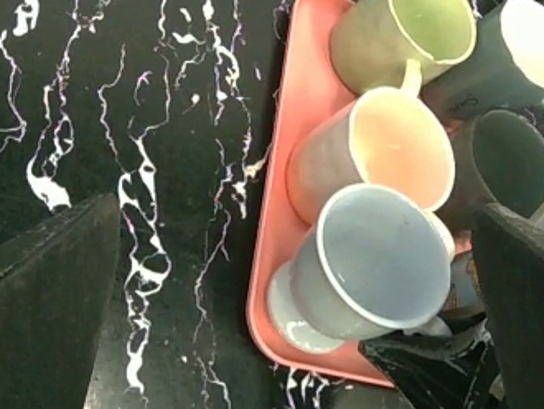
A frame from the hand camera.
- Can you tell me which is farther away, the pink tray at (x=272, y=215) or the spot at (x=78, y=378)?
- the pink tray at (x=272, y=215)
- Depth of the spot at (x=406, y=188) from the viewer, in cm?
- about 45 centimeters
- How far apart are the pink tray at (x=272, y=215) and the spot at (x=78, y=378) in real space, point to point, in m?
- about 0.33 meters
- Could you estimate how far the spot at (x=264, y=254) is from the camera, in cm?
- about 44 centimeters
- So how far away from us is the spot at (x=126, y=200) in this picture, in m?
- about 0.41 meters
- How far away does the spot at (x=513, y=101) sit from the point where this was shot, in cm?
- about 49 centimeters
